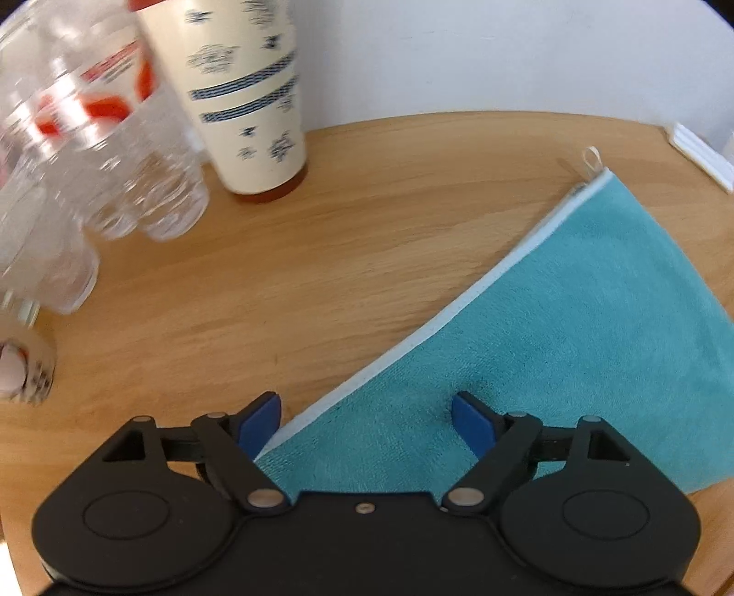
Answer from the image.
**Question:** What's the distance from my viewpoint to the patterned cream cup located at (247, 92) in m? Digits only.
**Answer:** 0.161

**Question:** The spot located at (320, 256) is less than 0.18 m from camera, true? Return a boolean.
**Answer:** False

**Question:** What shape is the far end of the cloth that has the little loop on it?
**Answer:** It comes to a pointed corner, like the tip of a triangle.

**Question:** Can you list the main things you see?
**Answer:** teal cloth, wooden surface, patterned cream container, clear plastic items

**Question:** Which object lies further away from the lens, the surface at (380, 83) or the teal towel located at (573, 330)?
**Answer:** surface at (380, 83)

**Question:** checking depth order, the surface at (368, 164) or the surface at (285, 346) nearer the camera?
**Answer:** surface at (285, 346)

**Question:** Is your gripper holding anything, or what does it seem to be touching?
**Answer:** holding nothing; fingers open over the teal cloth

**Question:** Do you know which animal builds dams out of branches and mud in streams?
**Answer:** Beavers build dams out of branches and mud.

